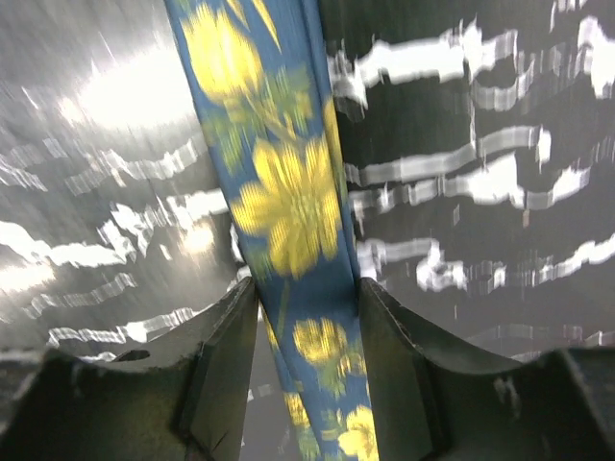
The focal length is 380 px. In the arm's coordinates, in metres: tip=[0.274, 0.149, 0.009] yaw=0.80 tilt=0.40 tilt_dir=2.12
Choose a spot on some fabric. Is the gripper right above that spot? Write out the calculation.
Fabric: at (253, 53)
Spot straight below the gripper: (306, 283)
Gap right in the image ~ -0.014 m
Gap up in the image ~ 0.084 m
Image right, in the arm's axes = (cos(yaw), sin(yaw)) = (cos(0.80), sin(0.80)) = (0.697, 0.717)
Image up, in the arm's axes = (-sin(yaw), cos(yaw)) = (-0.717, 0.697)
Move = gap right * image right + gap up * image up = -0.014 * (0.697, 0.717) + 0.084 * (-0.717, 0.697) = (-0.070, 0.049) m
Target = tip + move = (0.274, 0.149) + (-0.070, 0.049) = (0.204, 0.198) m
Length of the move = sqrt((-0.070)**2 + 0.049**2) = 0.085 m
Lined up (within 0.02 m)? 0.085 >= 0.02, so no
